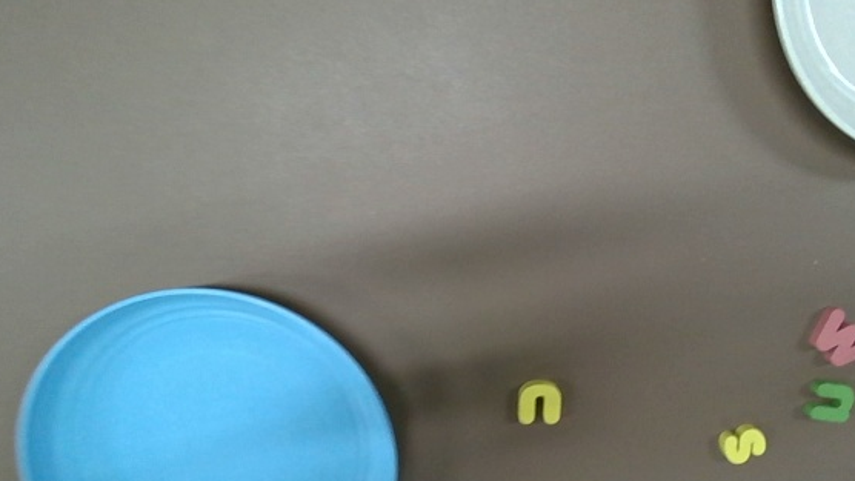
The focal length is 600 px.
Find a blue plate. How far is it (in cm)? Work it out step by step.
Pixel: (191, 411)
Endpoints: (19, 418), (395, 479)
Span in the image = √((395 − 19)² + (479 − 418)²) = 381 px
Actual span ≈ 19.7 cm
Distance = focal length × actual span / span in the image = 600 × 19.7 / 381 = 31.0 cm
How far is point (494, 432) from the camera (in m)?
0.348
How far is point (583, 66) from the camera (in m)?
0.301
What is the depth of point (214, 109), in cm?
29.8
